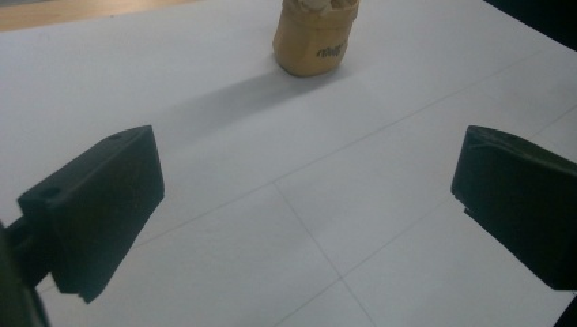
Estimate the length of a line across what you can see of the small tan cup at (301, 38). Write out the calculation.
Real size ≈ 8.0 cm
Opposite edges: (274, 38), (347, 38)
Apparent size = 347 - 274 = 73 px
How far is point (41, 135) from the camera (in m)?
0.245
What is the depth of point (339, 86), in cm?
33.9
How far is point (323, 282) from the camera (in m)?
0.207
